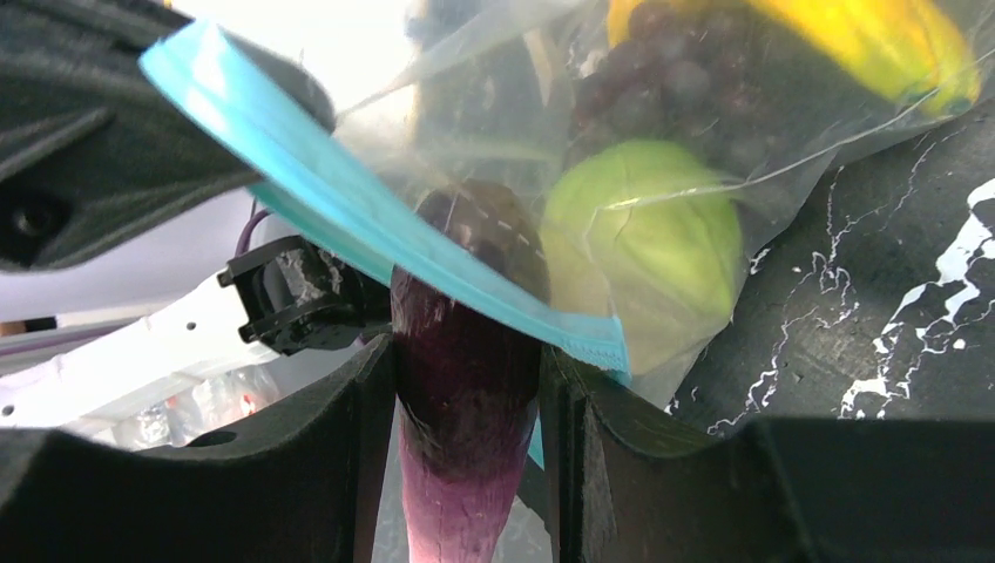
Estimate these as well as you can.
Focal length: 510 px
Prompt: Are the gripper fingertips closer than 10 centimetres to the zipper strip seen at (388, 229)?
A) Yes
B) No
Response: A

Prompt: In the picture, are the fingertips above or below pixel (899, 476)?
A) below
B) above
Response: B

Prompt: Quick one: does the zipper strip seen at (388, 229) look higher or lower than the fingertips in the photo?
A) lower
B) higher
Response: B

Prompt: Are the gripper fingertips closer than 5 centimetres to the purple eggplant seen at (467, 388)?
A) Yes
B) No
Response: A

